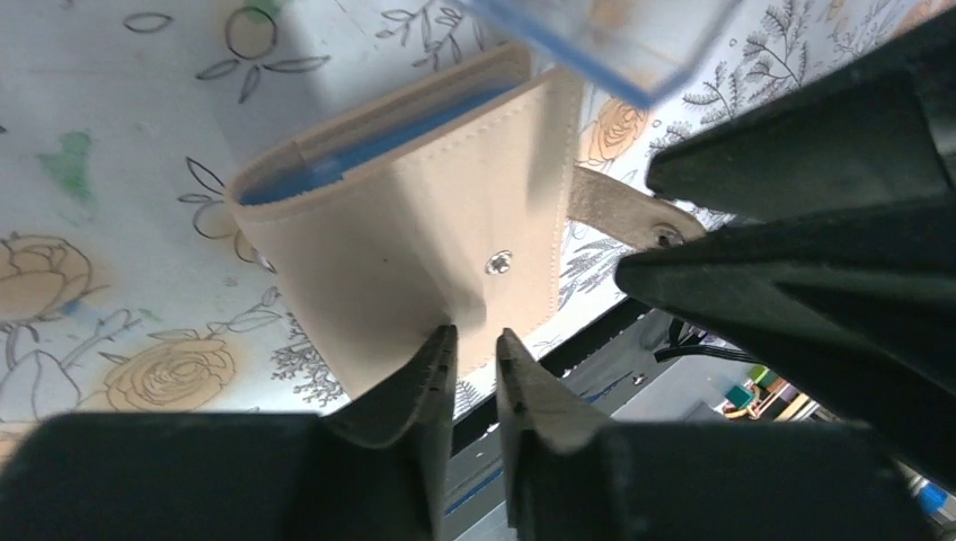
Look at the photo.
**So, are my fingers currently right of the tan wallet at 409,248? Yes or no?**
yes

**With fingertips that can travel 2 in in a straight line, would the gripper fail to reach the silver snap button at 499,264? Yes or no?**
no

